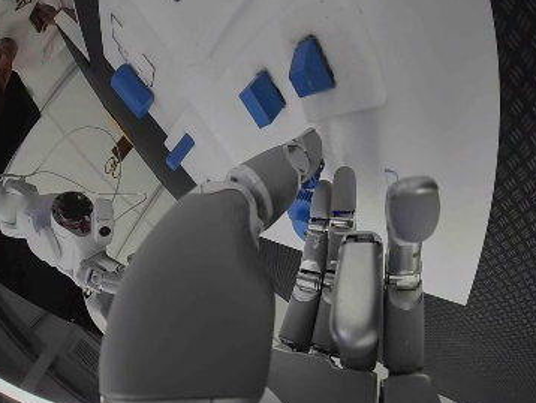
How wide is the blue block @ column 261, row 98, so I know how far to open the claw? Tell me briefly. Around 0.020 meters across.
